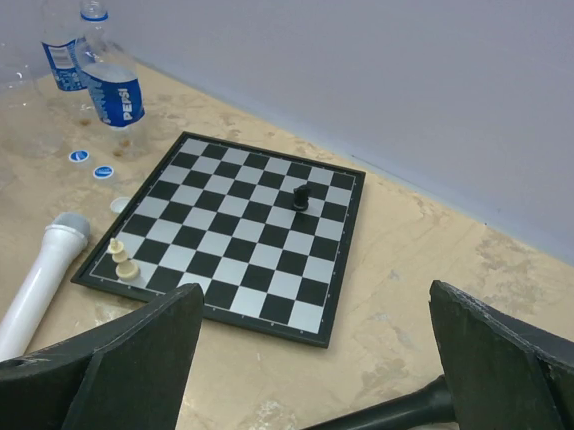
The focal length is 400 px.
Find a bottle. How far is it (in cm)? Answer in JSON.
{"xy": [107, 68], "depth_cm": 52.3}
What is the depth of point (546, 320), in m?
0.528
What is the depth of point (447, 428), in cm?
42.4
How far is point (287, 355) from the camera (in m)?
0.458
